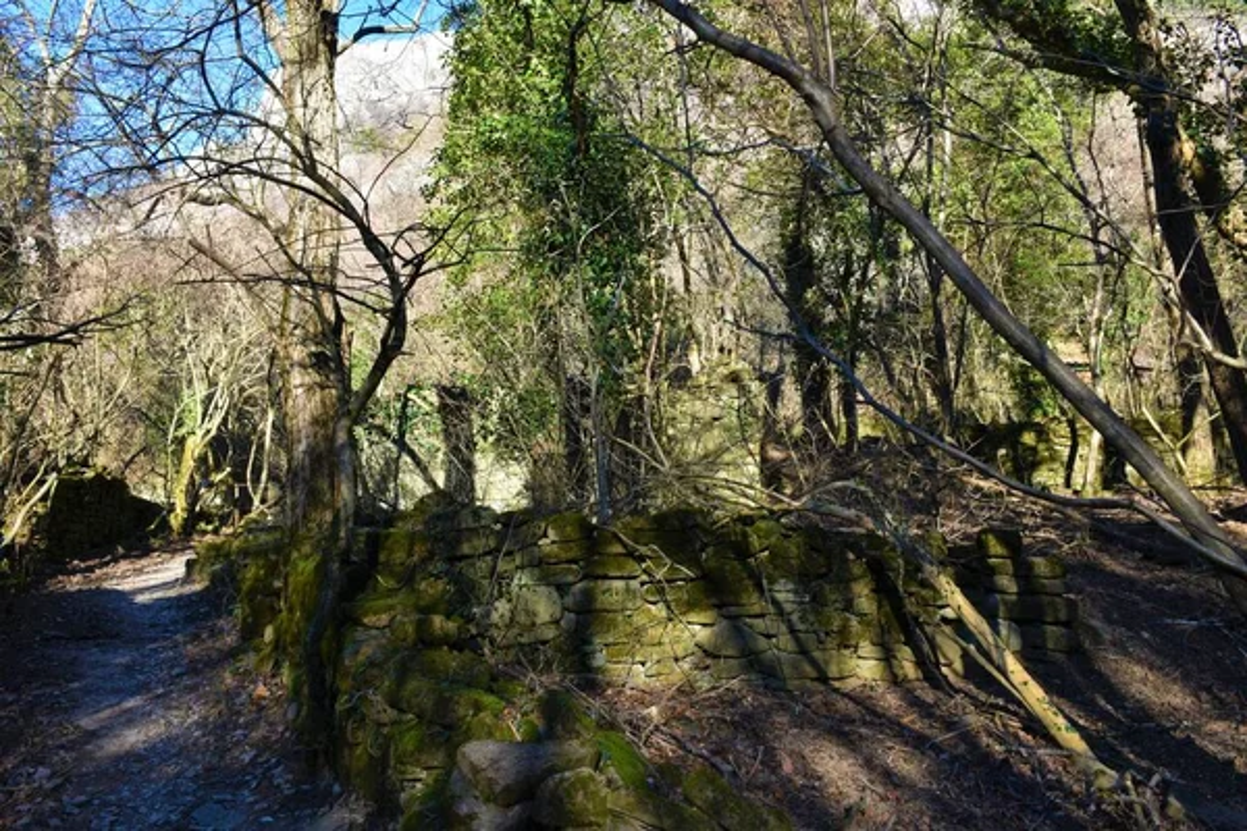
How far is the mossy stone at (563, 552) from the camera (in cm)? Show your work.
Opposite edges: (538, 551), (587, 551)
Actual size ≈ 35.2 cm
Apparent size = 587 - 538 = 49 px
Focal length ≈ 960 px
Distance = focal length · actual size / apparent size = 960 · 35.2 / 49 = 689.6 cm
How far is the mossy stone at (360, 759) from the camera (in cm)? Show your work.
Opposite edges: (361, 720), (364, 799)
Actual size ≈ 37.7 cm
Apparent size = √((364 - 361)² + (799 - 720)²) = 79 px
Distance = focal length · actual size / apparent size = 960 · 37.7 / 79 = 458.1 cm
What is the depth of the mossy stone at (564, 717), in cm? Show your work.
Opposite edges: (541, 720), (595, 721)
Actual size ≈ 21.5 cm
Apparent size = √((595 - 541)² + (721 - 720)²) = 54 px
Distance = focal length · actual size / apparent size = 960 · 21.5 / 54 = 382.2 cm
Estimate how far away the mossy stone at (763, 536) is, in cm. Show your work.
Opposite edges: (740, 535), (784, 535)
Actual size ≈ 32.4 cm
Apparent size = 784 - 740 = 44 px
Distance = focal length · actual size / apparent size = 960 · 32.4 / 44 = 706.9 cm
